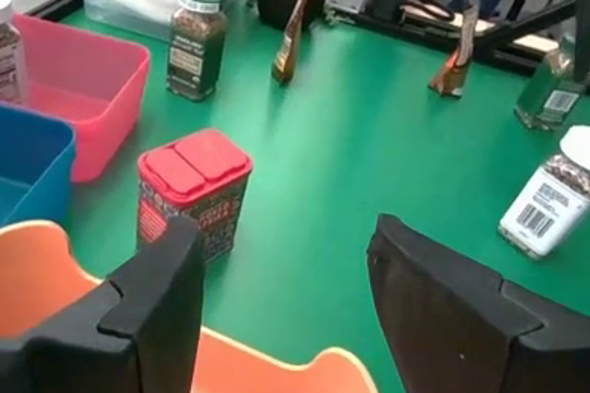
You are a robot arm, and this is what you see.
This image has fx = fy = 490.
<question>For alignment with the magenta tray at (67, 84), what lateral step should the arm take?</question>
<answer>18.7 centimeters left.</answer>
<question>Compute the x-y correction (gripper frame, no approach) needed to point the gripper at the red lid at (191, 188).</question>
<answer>3.9 centimeters left and 6.4 centimeters down.</answer>
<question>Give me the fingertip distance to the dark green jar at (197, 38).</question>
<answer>39.4 centimeters.</answer>
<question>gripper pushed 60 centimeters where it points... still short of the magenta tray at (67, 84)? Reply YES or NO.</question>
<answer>NO.</answer>
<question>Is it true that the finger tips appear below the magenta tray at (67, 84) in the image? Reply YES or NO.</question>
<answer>YES.</answer>
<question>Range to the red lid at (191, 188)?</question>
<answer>29.8 centimeters.</answer>
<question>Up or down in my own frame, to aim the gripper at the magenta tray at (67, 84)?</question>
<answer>Down.</answer>
